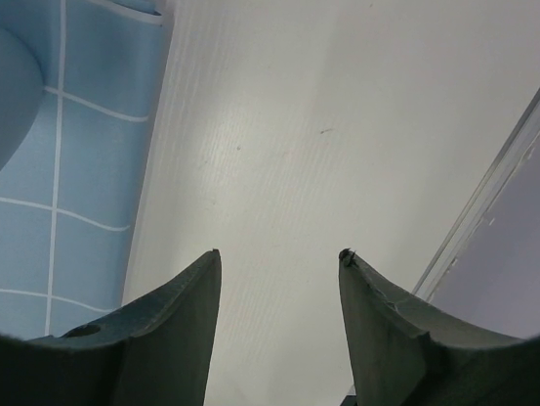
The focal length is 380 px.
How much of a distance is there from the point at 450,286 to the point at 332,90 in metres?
0.285

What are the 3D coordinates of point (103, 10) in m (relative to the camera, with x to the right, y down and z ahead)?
(-0.088, -0.101, 0.205)

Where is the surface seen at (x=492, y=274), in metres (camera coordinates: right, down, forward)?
(0.224, 0.072, 0.371)

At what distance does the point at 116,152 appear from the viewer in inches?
9.63

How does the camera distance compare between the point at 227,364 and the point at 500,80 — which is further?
the point at 227,364

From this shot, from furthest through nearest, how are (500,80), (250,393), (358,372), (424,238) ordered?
(250,393)
(424,238)
(500,80)
(358,372)

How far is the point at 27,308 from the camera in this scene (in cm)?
30.5

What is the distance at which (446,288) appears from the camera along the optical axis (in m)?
0.421

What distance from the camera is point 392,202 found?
1.006ft

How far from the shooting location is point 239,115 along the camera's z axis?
0.253 meters

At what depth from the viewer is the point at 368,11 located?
0.756ft

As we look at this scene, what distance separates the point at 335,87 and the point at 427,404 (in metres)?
0.221

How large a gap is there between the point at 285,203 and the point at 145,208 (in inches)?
4.06

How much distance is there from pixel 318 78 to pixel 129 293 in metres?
0.224

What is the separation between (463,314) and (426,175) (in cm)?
19.0

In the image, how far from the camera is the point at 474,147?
29.1 centimetres

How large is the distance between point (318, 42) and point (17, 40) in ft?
0.547

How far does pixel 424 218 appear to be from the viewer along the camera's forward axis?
0.321 m

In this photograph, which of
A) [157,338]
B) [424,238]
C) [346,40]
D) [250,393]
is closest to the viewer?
[157,338]

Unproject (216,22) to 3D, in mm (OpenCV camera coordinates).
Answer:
(-31, -103, 222)

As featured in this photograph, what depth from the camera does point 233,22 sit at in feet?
0.734

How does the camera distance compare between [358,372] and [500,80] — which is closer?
[358,372]

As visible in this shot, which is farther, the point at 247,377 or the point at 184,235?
the point at 247,377
